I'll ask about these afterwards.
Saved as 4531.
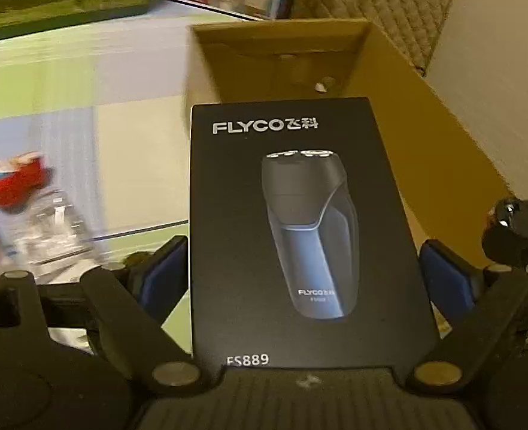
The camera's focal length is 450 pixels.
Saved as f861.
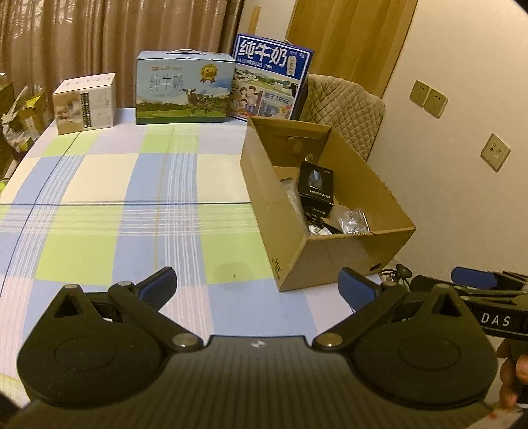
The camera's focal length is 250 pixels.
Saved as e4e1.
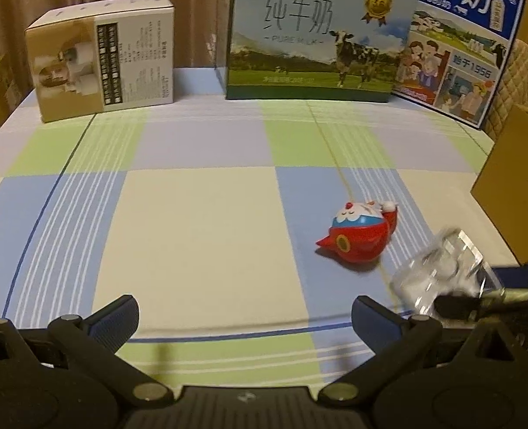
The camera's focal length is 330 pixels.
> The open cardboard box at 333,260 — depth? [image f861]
327 mm
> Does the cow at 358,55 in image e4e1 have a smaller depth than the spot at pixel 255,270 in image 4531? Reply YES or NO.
NO
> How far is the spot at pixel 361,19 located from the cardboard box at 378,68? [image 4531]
58 mm
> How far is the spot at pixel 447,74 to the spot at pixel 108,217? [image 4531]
832 mm
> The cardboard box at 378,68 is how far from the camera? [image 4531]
469 mm
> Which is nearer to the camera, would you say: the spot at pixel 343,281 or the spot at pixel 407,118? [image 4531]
the spot at pixel 343,281
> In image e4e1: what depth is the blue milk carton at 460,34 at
406 mm
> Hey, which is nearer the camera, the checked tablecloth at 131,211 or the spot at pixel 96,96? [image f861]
the checked tablecloth at 131,211
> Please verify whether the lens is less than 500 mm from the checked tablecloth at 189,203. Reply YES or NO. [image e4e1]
YES
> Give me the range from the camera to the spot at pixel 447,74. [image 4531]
927 mm
